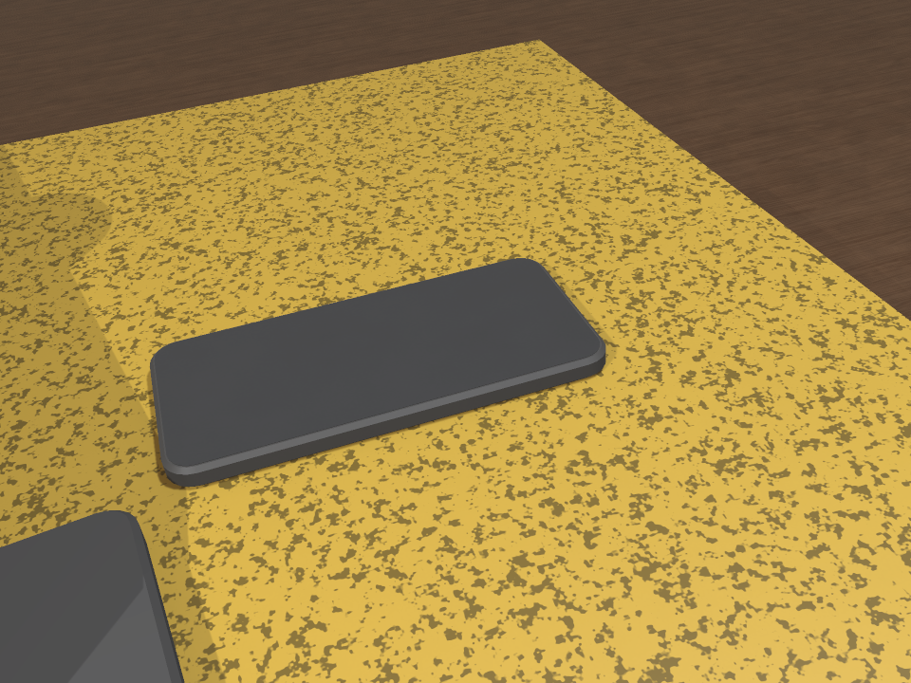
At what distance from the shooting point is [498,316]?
330 mm

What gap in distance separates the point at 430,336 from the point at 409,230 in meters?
0.089

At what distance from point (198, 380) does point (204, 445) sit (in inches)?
1.31

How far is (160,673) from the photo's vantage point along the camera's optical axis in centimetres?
21.9

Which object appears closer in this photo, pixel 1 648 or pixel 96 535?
pixel 1 648

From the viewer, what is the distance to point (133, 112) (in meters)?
2.274

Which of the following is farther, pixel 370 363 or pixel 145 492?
pixel 370 363

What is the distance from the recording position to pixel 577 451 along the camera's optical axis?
28.5cm

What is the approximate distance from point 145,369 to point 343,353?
0.240 ft

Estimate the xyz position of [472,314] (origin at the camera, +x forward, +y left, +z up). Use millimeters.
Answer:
(332, -6, 9)

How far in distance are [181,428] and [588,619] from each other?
0.455 ft

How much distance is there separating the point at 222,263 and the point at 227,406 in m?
0.105

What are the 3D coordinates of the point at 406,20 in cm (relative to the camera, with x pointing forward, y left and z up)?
(267.3, 13.8, 90.5)

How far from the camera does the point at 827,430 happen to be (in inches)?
11.18

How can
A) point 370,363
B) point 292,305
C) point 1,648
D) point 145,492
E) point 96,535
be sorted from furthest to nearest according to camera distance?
point 292,305
point 370,363
point 145,492
point 96,535
point 1,648

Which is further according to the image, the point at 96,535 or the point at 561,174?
the point at 561,174

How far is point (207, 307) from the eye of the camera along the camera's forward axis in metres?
0.364

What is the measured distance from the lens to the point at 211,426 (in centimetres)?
29.4

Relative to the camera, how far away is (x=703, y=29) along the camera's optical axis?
242.9 centimetres

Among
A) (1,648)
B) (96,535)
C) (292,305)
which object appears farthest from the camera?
(292,305)

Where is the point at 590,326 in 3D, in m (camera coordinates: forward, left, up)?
(0.322, -0.046, 0.005)

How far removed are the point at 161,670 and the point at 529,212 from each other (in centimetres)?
24.8

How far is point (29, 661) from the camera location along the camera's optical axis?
225 millimetres
